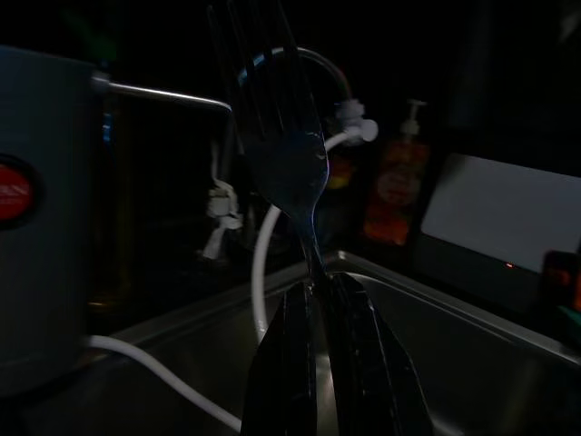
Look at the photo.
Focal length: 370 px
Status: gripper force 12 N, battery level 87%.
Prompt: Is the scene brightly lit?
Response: No, the scene is very dark.

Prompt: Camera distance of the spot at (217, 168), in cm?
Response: 49.3 cm

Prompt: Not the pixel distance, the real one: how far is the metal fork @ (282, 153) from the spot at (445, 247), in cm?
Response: 74.7 cm

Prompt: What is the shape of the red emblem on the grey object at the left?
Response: Round or oval

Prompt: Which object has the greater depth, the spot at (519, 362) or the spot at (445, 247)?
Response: The spot at (445, 247)

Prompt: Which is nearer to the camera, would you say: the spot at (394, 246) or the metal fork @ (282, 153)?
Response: The metal fork @ (282, 153)

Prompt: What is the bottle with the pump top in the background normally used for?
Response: Dispensing liquid soap

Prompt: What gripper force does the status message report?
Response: The reported gripper force is 12 N.

